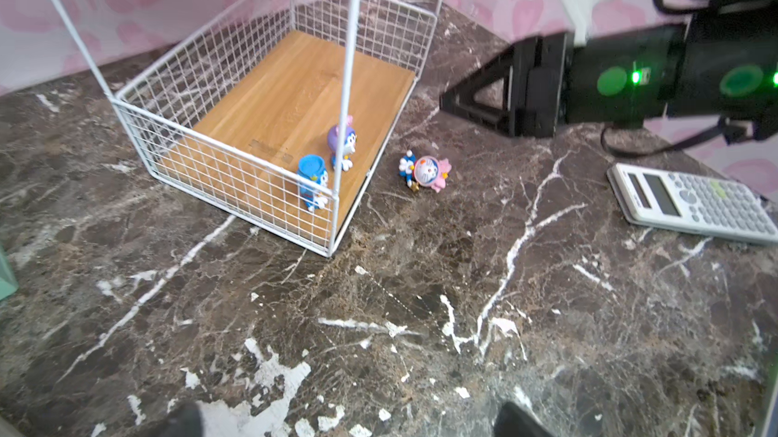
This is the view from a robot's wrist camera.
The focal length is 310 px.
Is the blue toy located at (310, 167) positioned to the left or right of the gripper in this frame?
left
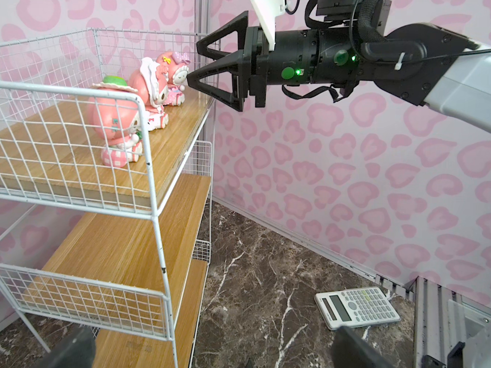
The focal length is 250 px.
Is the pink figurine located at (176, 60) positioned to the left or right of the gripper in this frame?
left
